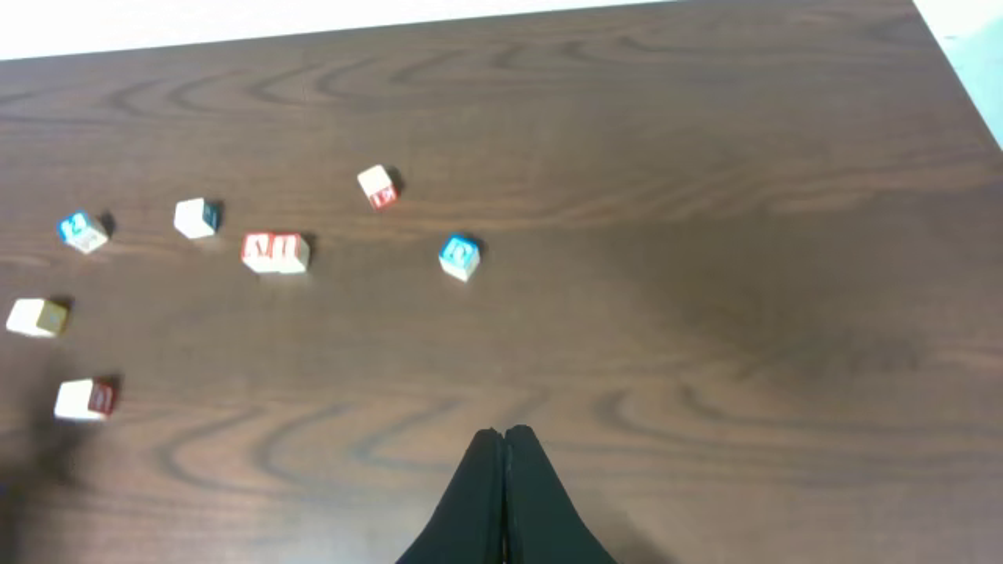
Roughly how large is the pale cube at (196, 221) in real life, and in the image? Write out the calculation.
Real span ≈ 4.3 cm
Endpoints: (193, 199), (199, 237)
Span in pixels = √((199 - 193)² + (237 - 199)²) = 38 px
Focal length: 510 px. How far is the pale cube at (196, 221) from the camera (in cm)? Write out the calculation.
Depth = focal length · real span / span in pixels = 510 · 4.3 / 38 = 57.7 cm
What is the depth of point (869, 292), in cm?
50.0
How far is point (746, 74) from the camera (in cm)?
62.5
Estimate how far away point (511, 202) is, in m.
0.571
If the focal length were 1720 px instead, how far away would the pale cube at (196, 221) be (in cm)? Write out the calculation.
Depth = focal length · real span / span in pixels = 1720 · 4.3 / 38 = 194.6 cm
